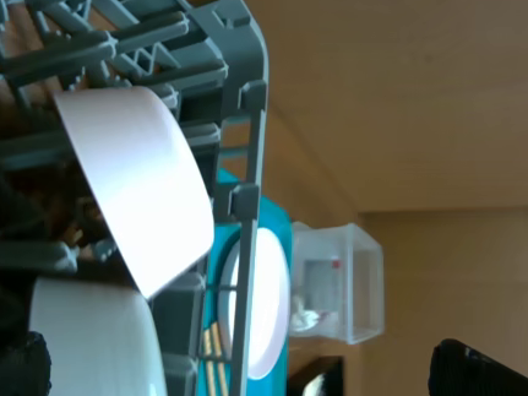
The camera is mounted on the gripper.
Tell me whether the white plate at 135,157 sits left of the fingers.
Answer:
Yep.
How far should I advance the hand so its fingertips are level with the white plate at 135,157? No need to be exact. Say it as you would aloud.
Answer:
Nine centimetres.
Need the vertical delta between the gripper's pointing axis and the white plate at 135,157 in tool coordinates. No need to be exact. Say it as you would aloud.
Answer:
Two centimetres up.
